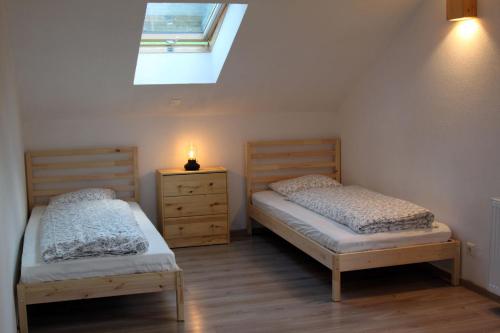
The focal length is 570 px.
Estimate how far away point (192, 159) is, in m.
5.133
